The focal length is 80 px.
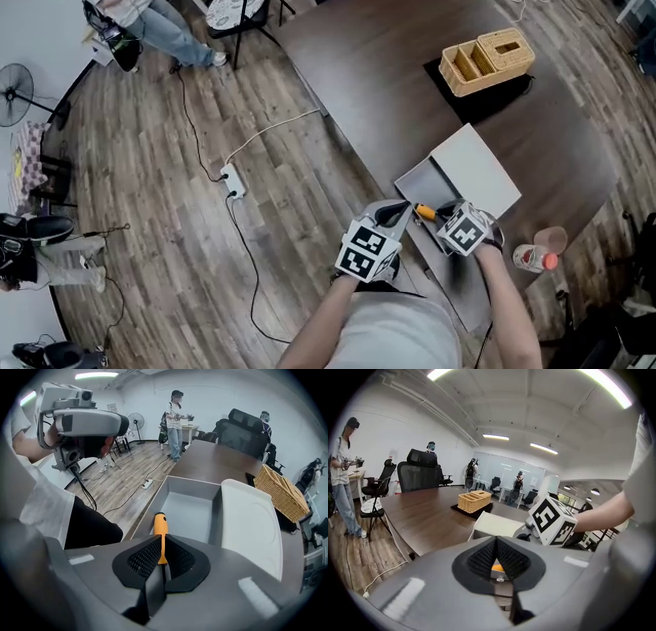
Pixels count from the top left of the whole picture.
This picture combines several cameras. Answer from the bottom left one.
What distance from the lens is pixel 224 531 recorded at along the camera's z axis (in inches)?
3.40

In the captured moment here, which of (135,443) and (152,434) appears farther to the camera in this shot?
(135,443)

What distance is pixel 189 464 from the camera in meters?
0.315

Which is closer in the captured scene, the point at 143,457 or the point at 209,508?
the point at 209,508

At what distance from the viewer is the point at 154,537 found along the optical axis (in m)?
0.097

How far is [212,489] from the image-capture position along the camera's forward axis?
0.161 meters

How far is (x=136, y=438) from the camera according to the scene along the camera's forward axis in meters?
3.174

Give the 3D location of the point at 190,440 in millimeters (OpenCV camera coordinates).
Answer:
(692, -1518, 1747)

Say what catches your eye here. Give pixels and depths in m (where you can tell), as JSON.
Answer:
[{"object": "orange-handled screwdriver", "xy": [160, 531], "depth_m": 0.129}, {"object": "open grey box", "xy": [188, 506], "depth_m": 0.183}, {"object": "wicker basket", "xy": [282, 492]}]

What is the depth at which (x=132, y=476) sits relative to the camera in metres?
1.475

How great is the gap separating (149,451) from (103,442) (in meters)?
2.676

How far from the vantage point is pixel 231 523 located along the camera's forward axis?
0.090m

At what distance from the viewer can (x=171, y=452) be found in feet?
5.143

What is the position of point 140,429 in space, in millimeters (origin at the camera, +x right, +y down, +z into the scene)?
(-1072, -3061, 2742)

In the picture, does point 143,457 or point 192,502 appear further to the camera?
point 143,457

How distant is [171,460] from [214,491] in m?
1.875

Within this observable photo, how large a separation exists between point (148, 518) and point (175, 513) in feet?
0.211

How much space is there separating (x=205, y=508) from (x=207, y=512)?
0.010 meters
